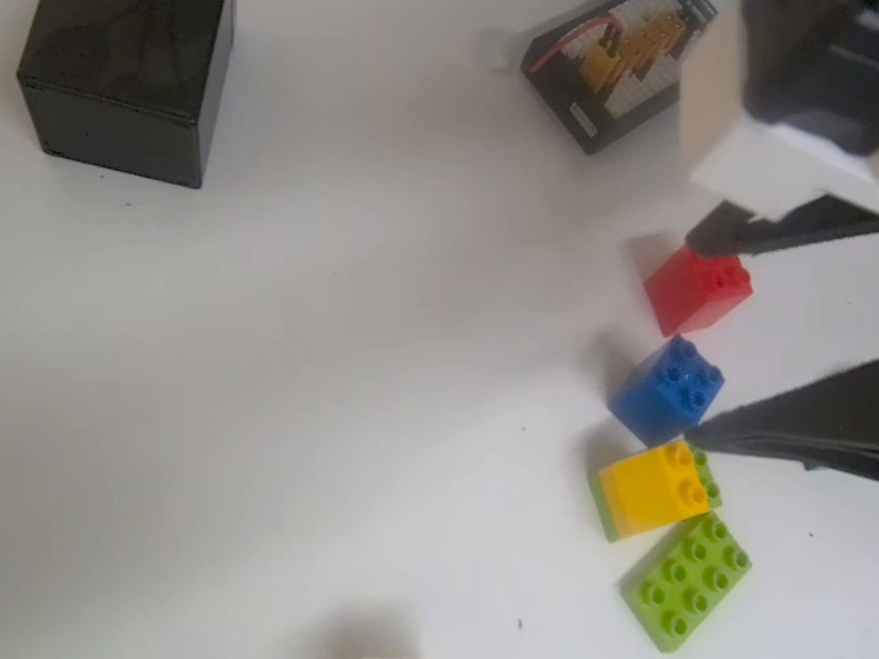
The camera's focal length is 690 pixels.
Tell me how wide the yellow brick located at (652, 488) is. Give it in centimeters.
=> 4.2 cm
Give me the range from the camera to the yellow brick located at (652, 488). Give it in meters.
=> 0.307 m
